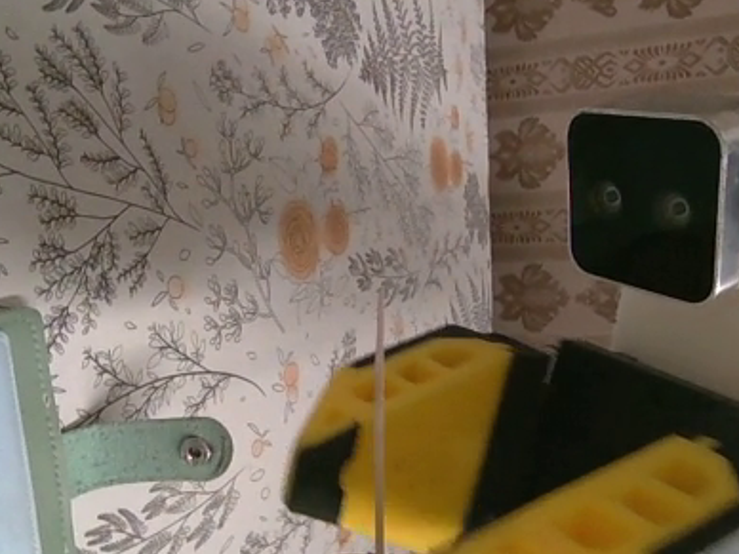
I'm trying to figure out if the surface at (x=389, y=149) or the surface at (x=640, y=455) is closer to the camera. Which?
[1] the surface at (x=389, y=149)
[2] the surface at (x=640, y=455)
2
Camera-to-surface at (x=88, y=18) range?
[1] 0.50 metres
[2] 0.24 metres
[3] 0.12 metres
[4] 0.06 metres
2
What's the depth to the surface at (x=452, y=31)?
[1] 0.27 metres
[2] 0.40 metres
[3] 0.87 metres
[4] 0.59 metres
4
